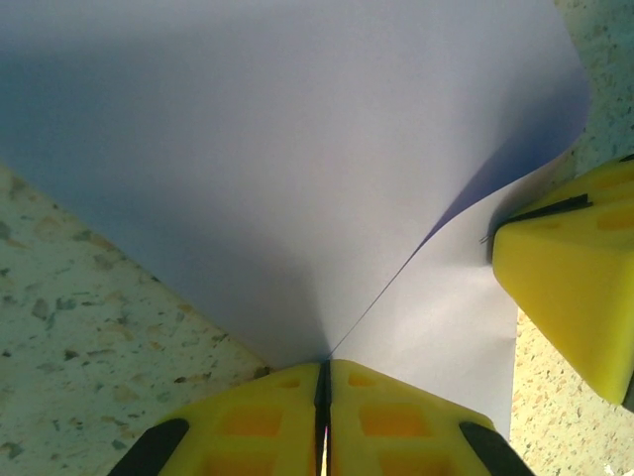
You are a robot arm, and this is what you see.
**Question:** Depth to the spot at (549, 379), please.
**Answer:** 14 cm

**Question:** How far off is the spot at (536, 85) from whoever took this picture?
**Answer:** 9 cm

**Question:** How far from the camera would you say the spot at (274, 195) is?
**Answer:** 7 cm

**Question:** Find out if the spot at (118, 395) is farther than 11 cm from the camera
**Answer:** No

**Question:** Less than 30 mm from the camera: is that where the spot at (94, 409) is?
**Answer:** No

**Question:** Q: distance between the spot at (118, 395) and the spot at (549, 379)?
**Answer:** 14 cm

